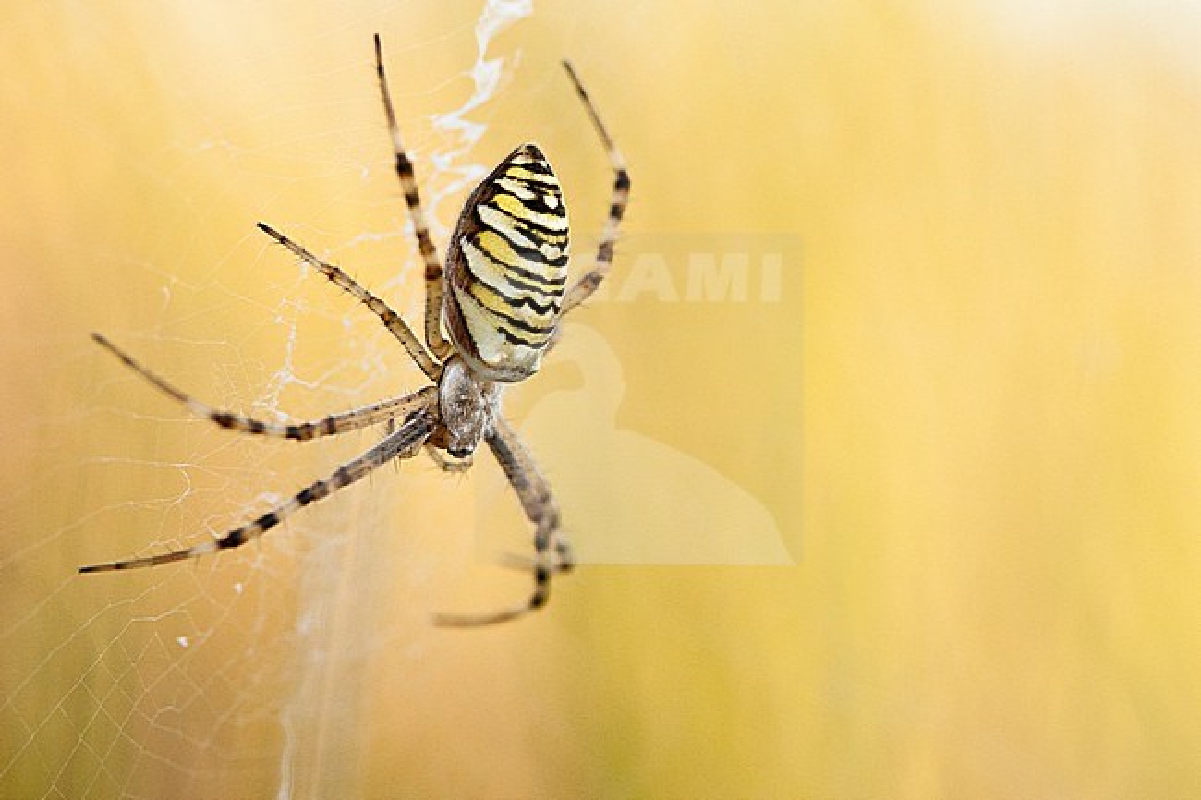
Operator: Tell me the distance from the viewpoint to the spider seen at (457, 363).
Robot: Maybe 11.1 cm.
Operator: How far off is point (183, 95) from whoever took this picture?
Robot: Its depth is about 11.1 cm.
Operator: If I'm looking through this camera, how far away is point (619, 320)?
Robot: Somewhere near 13.1 cm.
Operator: 17 cm — is point (653, 285) closer than that to the camera?
Robot: yep
Operator: Are the camera and point (300, 196) separated by more than 22 cm?
Robot: nope
Operator: For the log: distance between the spider seen at (457, 363) and point (619, 320)?
Robot: 2.3 cm or so.
